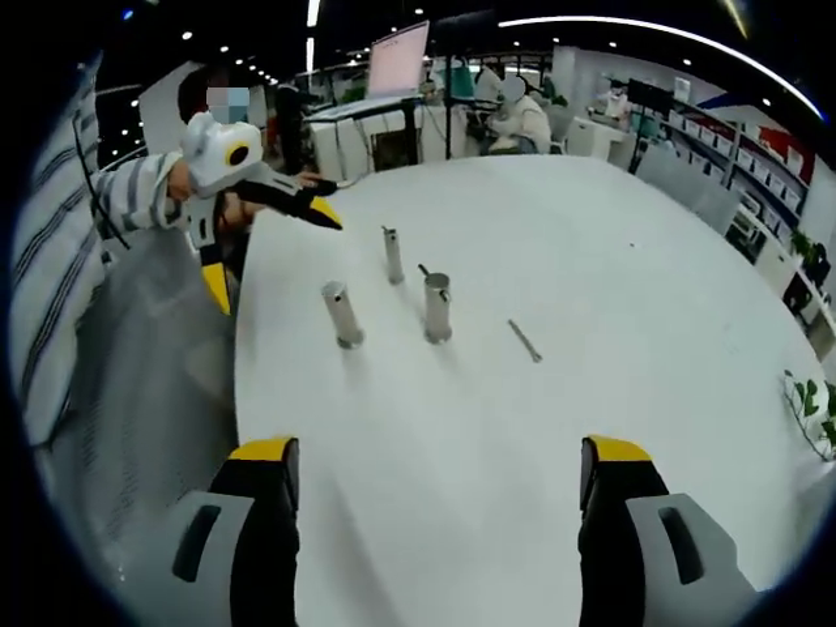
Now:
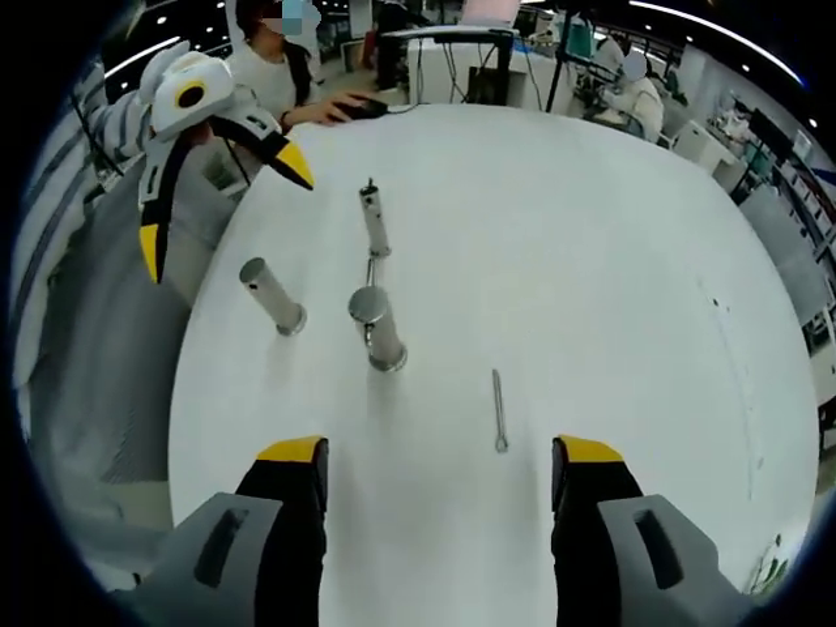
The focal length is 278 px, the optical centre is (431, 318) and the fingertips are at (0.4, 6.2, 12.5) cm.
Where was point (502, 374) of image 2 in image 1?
[517, 322]
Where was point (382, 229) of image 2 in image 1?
[399, 260]
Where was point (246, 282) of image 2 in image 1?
[329, 296]
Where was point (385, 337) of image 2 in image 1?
[440, 315]
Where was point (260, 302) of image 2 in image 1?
[334, 318]
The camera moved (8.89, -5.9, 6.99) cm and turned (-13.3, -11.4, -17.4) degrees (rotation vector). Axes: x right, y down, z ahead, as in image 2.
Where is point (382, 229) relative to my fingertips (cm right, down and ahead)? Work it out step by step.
In image 1: (399, 260)
Lens distortion: small
Without the rotation = (399, 260) rotated by (13.3, 11.4, 17.4) degrees = (484, 189)
Parallax in x = 484 − 382 = 102 px
Pixels from centre = 484 − 431 = 53 px
Depth = (focal length × move right − pixels from centre × move ahead) ÷ parallax = (278 × 8.89 − 53 × 6.99) ÷ 102 = (2471.42 − 370.47) ÷ 102 = 2100.95 ÷ 102 = 20.6 cm
Right of the camera ≈ -3.9 cm
Down from the camera ≈ -7.0 cm
From the fingertips = (right, down, depth) − fingertips = (-3.9, -7.0, 20.6) − (0.4, 6.2, 12.5) = (-4.3, -13.2, 8.1) cm
Between the fingers? no
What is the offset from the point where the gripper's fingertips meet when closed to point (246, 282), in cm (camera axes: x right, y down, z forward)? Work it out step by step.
In image 1: (329, 296)
Lens distortion: too large to triangulate
Estimated depth ≈ 13.3 cm
Right of the camera ≈ -10.7 cm
Down from the camera ≈ -2.1 cm
From the fingertips = (right, down, depth) − fingertips = (-10.7, -2.1, 13.3) − (0.4, 6.2, 12.5) = (-11.1, -8.3, 0.8) cm
Between the fingers? no
